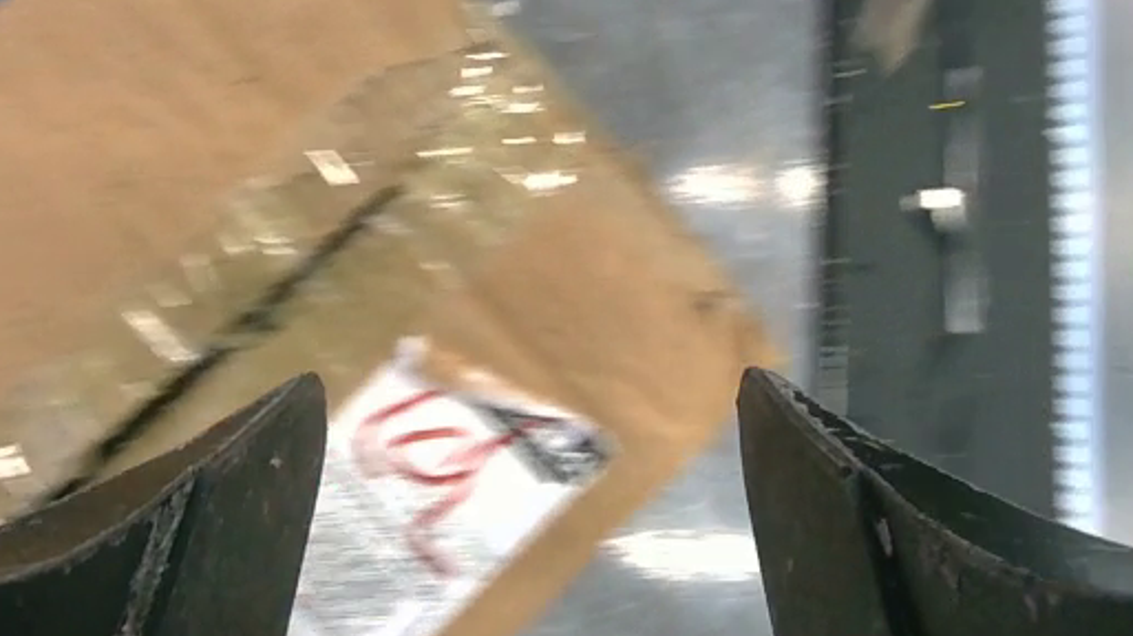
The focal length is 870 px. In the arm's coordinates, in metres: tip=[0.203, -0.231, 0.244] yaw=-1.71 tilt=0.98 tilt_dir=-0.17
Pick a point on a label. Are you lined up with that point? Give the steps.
Label: at (442, 478)
Spot straight below the gripper: (525, 387)
Gap right in the image: about -0.018 m
Gap up in the image: about -0.021 m
Image right, in the arm's axes = (cos(yaw), sin(yaw)) = (cos(-1.71), sin(-1.71)) = (-0.139, -0.990)
Image up, in the arm's axes = (-sin(yaw), cos(yaw)) = (0.990, -0.139)
Move = gap right * image right + gap up * image up = -0.018 * (-0.139, -0.990) + (-0.021) * (0.990, -0.139) = (-0.018, 0.021) m
Target = tip + move = (0.203, -0.231) + (-0.018, 0.021) = (0.185, -0.210) m
Distance to move = sqrt((-0.018)^2 + 0.021^2) = 0.028 m
Lined up (within 0.02 m)? 0.028 >= 0.02, so no
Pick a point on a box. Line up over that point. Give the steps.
Box: at (241, 153)
Spot straight below the gripper: (525, 387)
Gap right in the image: about -0.064 m
Gap up in the image: about 0.055 m
Image right, in the arm's axes = (cos(yaw), sin(yaw)) = (cos(-1.71), sin(-1.71)) = (-0.139, -0.990)
Image up, in the arm's axes = (-sin(yaw), cos(yaw)) = (0.990, -0.139)
Move = gap right * image right + gap up * image up = -0.064 * (-0.139, -0.990) + 0.055 * (0.990, -0.139) = (0.063, 0.056) m
Target = tip + move = (0.203, -0.231) + (0.063, 0.056) = (0.266, -0.175) m
Distance to move = sqrt(0.063^2 + 0.056^2) = 0.084 m
Lined up to begin with (within 0.02 m)? 0.084 >= 0.02, so no
